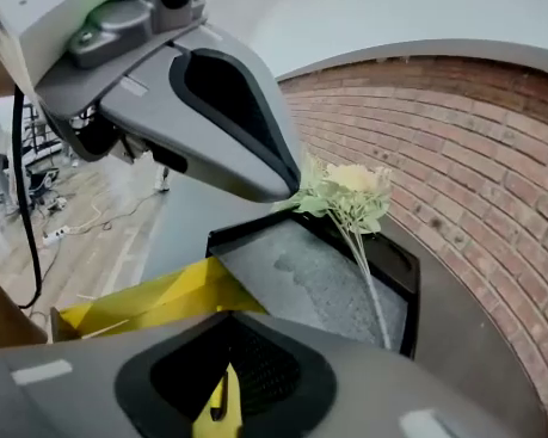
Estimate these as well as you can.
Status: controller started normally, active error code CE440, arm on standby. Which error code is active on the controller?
The active error code is CE440.
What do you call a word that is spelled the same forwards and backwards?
A palindrome
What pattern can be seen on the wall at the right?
It has rows of reddish bricks separated by lighter and darker joint lines.
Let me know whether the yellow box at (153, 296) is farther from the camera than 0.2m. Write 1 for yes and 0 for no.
0
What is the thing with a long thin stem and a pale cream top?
It is a flower, with pale green leaves around its bloom.
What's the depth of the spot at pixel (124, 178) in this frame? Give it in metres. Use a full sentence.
Relative to the camera, the spot at pixel (124, 178) sits at a depth of 1.792m.
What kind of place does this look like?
An indoor room or workspace
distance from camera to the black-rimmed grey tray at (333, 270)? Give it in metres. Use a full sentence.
The black-rimmed grey tray at (333, 270) lies at roughly 0.205m from the camera.
